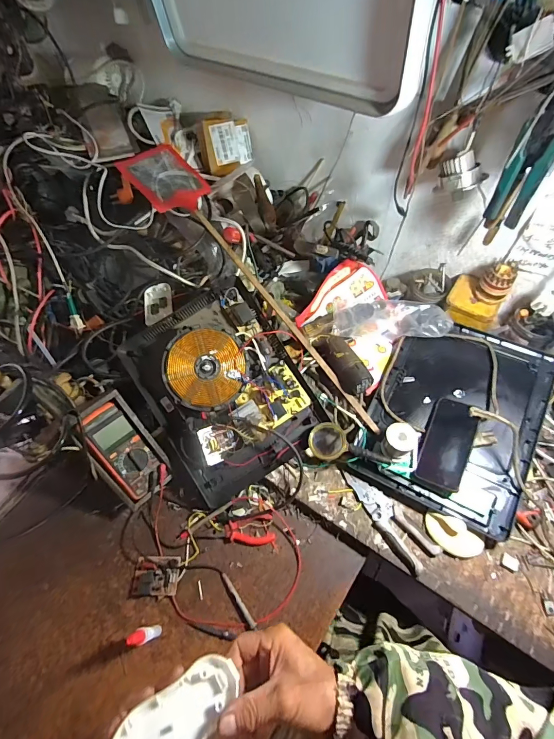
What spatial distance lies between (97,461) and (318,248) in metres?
0.594

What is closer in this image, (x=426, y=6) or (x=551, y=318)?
(x=426, y=6)

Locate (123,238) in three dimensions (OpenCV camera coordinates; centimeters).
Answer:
(-33.4, -28.5, 78.8)

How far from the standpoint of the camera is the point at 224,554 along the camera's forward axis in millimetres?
652

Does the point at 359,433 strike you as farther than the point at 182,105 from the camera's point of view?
No

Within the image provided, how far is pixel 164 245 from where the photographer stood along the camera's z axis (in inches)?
33.00

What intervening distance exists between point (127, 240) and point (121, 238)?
0.043ft

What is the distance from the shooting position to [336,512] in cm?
65.4

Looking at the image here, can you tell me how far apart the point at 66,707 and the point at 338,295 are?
33.51 inches

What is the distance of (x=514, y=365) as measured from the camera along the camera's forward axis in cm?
71.0

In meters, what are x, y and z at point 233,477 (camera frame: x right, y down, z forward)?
(-0.082, 0.207, 0.692)

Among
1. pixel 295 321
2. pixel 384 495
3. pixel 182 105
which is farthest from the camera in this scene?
pixel 182 105

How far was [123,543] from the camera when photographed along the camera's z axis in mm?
666

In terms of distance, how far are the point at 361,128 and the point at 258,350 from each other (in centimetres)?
46.4

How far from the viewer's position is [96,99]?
79.4 centimetres

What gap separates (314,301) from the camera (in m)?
0.763

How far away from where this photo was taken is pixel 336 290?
2.595 feet

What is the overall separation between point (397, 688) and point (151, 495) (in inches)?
19.51

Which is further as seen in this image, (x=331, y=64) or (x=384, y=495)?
(x=384, y=495)

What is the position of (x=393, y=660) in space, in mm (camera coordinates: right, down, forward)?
(112, 278, 346)

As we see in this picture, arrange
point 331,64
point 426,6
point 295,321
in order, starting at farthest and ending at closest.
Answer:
point 295,321
point 331,64
point 426,6

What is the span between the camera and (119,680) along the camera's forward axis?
568mm

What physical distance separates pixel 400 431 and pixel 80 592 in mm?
621
